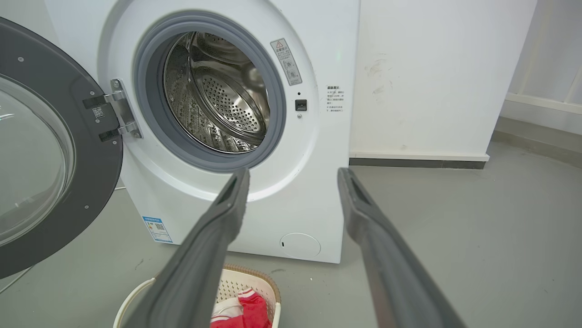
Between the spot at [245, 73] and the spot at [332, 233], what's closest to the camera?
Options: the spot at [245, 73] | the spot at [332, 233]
the spot at [332, 233]
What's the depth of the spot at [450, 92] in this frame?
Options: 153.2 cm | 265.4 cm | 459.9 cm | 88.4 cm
88.4 cm
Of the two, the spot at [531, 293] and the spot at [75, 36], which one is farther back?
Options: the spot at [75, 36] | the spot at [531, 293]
the spot at [531, 293]
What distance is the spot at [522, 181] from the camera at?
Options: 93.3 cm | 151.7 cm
93.3 cm
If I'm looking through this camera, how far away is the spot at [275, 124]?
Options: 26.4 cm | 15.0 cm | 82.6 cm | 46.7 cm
46.7 cm
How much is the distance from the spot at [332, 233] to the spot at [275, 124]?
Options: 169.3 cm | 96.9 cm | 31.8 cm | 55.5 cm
31.8 cm
